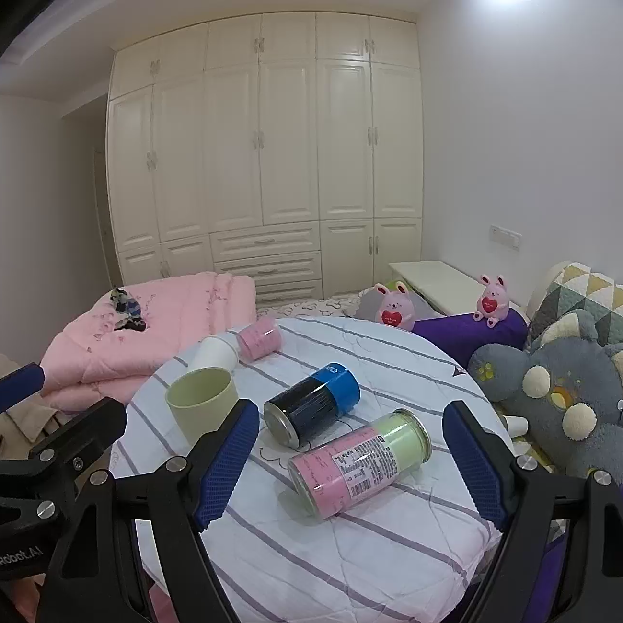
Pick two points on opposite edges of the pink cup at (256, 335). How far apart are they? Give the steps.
True span ≈ 5.7 cm
Endpoints: (251, 324), (265, 355)
Span in the image = √((265 - 251)² + (355 - 324)²) = 34 px
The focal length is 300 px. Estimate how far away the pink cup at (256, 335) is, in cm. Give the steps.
Distance = focal length × true span / span in the image = 300 × 5.7 / 34 = 50.3 cm
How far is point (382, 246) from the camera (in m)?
2.17
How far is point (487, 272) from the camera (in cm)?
147.7
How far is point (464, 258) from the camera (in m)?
1.69
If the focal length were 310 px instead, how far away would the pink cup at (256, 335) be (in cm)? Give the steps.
Distance = focal length × true span / span in the image = 310 × 5.7 / 34 = 52.0 cm
